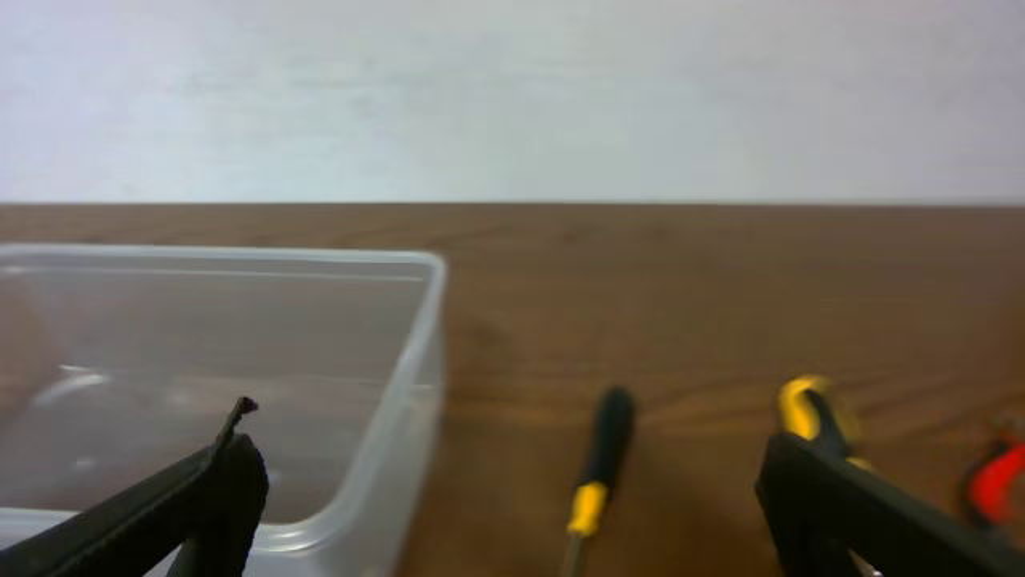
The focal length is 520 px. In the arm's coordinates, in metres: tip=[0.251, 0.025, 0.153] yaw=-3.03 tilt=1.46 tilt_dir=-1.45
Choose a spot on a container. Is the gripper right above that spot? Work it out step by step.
Container: pixel (151, 330)
Going straight down, the gripper lands: below the image
Error right in the image ≈ -0.263 m
Error up in the image ≈ 0.233 m
Image right, in the arm's axes = (cos(yaw), sin(yaw)) = (cos(-3.03), sin(-3.03)) = (-0.994, -0.111)
Image up, in the arm's axes = (-sin(yaw), cos(yaw)) = (0.111, -0.994)
Move = error right · image right + error up · image up = -0.263 · (-0.994, -0.111) + 0.233 · (0.111, -0.994) = (0.287, -0.202) m
New position = tip + move = (0.251, 0.025) + (0.287, -0.202) = (0.538, -0.177) m
Length of the move = √(0.287² + (-0.202)²) = 0.351 m
Lined up (within 0.02 m)? 0.351 ≥ 0.02, so no
